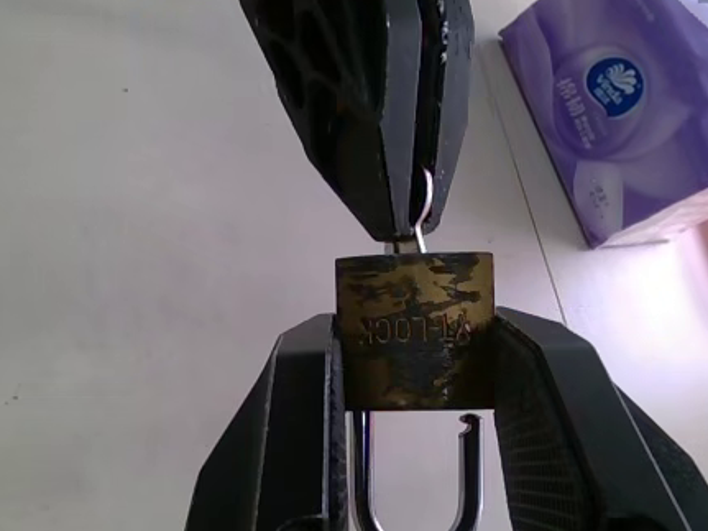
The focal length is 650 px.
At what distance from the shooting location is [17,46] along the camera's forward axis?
0.170 metres

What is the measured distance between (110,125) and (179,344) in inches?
2.50

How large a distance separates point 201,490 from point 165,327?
0.108 m

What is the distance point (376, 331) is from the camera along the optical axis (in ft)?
0.305

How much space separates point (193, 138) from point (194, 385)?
7.4 centimetres

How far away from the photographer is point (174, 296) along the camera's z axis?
17.0cm

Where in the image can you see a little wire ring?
[429, 196]

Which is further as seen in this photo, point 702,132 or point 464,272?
point 702,132

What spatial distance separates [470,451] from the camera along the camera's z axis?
0.332 feet

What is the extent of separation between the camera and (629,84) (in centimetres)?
27.7

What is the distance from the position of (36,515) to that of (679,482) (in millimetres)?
124

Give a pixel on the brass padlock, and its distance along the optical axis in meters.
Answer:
[414,332], 0.093 meters

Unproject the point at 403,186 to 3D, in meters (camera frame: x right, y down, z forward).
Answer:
(0.008, -0.012, 0.103)

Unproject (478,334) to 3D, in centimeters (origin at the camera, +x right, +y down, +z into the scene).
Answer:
(1.8, 1.0, 9.3)

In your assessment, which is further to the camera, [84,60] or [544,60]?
[544,60]

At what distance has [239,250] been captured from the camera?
0.188 m

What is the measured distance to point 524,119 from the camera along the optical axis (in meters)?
0.313

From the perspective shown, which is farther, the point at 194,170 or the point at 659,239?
the point at 659,239

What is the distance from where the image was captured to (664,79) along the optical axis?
0.268 meters
